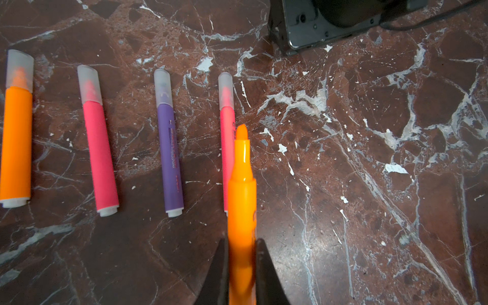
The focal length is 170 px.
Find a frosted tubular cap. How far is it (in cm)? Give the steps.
Pixel: (161, 75)
Edge pixels: (161, 68), (164, 103)
Apparent size = √((164 - 161)² + (103 - 68)²) = 35 px
True size ≈ 3.6 cm
Distance = focal length × true size / apparent size = 170 × 3.6 / 35 = 17.5 cm
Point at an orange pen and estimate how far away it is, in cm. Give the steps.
Pixel: (241, 220)
Edge pixels: (228, 214), (256, 214)
Apparent size = 256 - 228 = 28 px
True size ≈ 1.2 cm
Distance = focal length × true size / apparent size = 170 × 1.2 / 28 = 7.3 cm
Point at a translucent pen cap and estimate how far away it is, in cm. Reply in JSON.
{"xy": [89, 81], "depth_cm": 16.4}
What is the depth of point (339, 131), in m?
0.196
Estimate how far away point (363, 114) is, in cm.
20.4
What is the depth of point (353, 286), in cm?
16.3
